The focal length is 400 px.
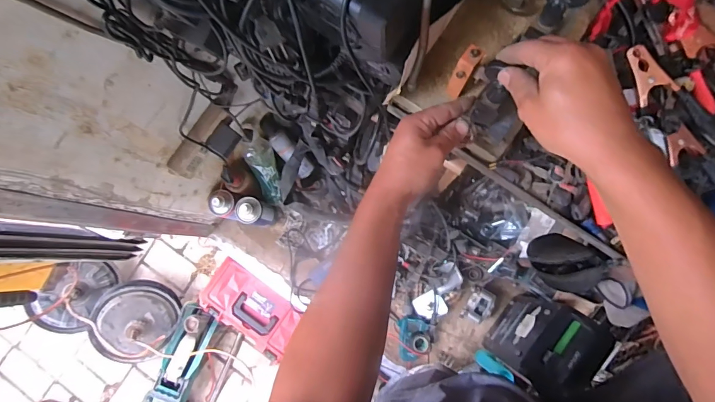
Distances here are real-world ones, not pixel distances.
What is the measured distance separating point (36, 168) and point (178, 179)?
0.944ft

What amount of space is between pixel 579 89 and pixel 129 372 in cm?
158.3

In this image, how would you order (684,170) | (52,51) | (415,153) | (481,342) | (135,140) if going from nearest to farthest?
(415,153)
(52,51)
(684,170)
(135,140)
(481,342)

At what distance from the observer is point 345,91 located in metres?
0.557

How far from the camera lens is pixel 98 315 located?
1.249 m

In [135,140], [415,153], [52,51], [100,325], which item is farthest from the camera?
[100,325]

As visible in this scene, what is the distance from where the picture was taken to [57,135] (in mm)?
526

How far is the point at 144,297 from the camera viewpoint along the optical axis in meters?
1.246

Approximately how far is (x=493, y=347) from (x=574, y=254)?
1.433 feet

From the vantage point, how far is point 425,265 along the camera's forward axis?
98.7cm

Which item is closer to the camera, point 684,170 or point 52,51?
point 52,51

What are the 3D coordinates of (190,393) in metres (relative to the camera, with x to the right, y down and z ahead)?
(-0.557, 0.643, 1.334)

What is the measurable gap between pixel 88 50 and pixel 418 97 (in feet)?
1.349

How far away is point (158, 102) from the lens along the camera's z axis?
2.075 feet

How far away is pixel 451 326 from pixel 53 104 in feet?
3.057

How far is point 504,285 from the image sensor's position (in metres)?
1.037

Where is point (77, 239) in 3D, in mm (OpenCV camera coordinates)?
(-607, 83, 868)

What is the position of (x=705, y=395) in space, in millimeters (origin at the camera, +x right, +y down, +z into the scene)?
(229, 128, 263)

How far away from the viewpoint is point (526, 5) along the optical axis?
1.472ft

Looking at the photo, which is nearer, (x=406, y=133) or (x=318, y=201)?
(x=406, y=133)

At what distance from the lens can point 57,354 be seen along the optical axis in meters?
1.415

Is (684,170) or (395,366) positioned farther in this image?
(395,366)

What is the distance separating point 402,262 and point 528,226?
31.3 centimetres
